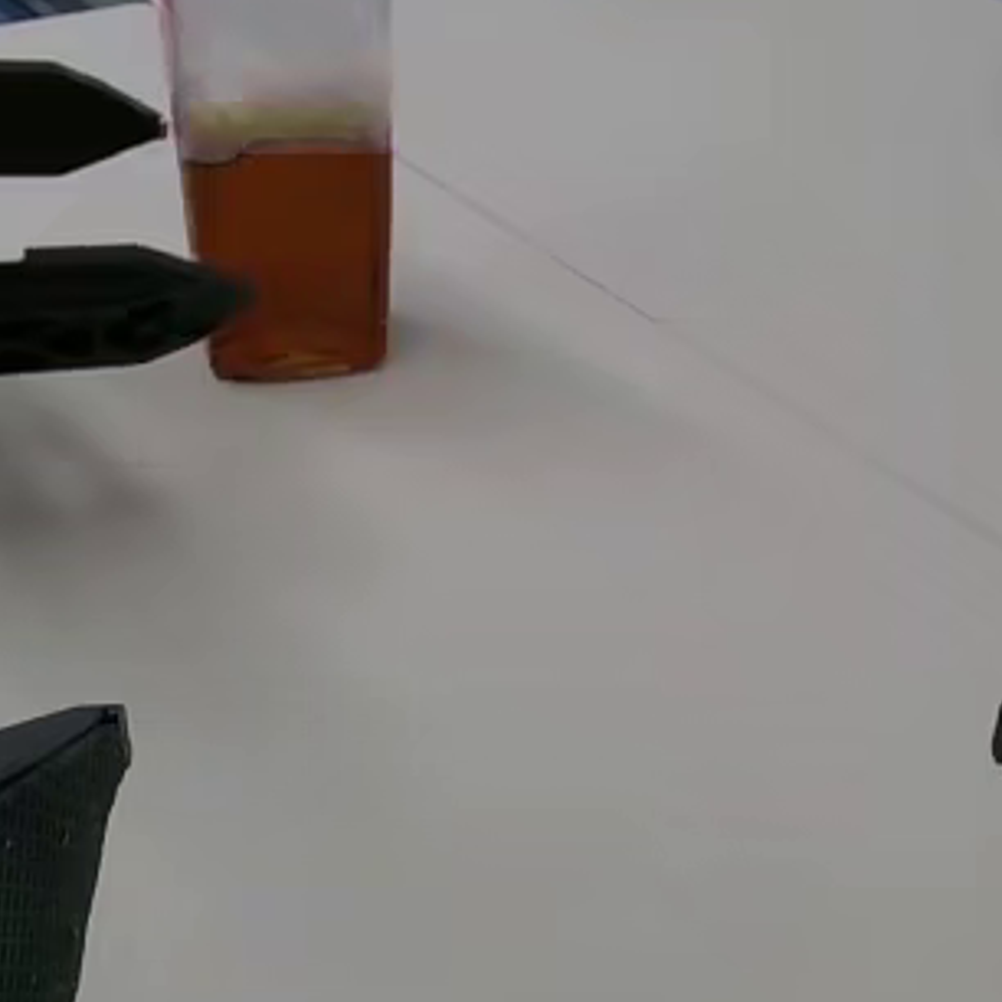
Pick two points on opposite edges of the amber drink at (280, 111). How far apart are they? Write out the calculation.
True span ≈ 5.3 cm
Edges: (175, 111), (391, 111)
Span in the image = 391 − 175 = 216 px
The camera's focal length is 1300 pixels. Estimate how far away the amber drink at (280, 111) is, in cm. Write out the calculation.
Distance from the camera = focal length × true span ÷ span in the image = 1300 × 5.3 ÷ 216 = 31.9 cm
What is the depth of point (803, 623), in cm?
28.9
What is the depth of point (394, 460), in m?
0.336
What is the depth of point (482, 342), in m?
0.384
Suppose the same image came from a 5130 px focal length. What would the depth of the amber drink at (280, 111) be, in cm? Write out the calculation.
Distance from the camera = focal length × true span ÷ span in the image = 5130 × 5.3 ÷ 216 = 125.9 cm
